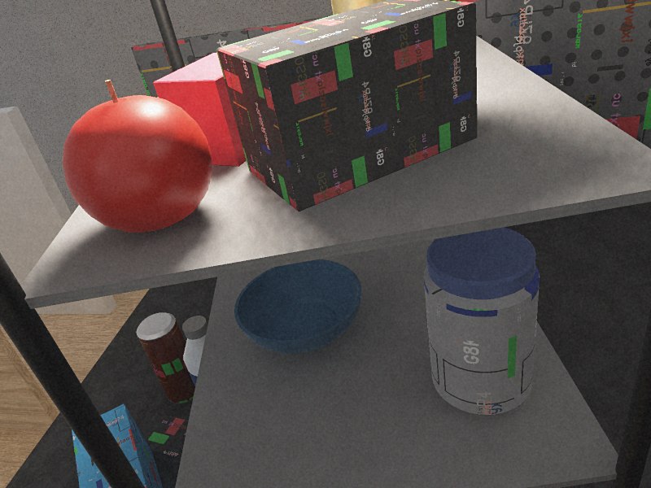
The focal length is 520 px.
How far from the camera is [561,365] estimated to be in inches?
16.58

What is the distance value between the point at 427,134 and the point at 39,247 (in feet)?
8.028

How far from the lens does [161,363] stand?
2.304 ft

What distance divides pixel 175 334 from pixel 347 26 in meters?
0.536

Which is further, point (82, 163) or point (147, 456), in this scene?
point (147, 456)

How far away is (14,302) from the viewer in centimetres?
23.3

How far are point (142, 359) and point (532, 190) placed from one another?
75.1 cm

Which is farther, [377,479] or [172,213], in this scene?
[377,479]

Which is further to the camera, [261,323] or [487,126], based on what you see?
[261,323]

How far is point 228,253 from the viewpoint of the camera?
242mm

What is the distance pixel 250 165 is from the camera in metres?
0.308

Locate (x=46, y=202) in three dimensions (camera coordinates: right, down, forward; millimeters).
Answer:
(-1165, -175, 2169)

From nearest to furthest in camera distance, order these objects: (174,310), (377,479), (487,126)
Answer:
(487,126)
(377,479)
(174,310)

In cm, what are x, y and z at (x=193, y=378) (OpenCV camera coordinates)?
(-17.1, 17.4, 67.0)

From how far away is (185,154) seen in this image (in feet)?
0.800

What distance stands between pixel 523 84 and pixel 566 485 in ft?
0.894

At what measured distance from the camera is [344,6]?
44.0 cm

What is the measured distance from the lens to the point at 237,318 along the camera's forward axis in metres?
0.479

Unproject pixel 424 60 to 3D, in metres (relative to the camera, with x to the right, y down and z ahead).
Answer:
(0.050, -0.092, 0.261)

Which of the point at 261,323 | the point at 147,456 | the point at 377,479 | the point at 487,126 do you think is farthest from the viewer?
the point at 147,456

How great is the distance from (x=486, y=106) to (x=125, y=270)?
0.245 m

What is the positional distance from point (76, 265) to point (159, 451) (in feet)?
1.686

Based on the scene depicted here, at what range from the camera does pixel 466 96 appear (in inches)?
11.18
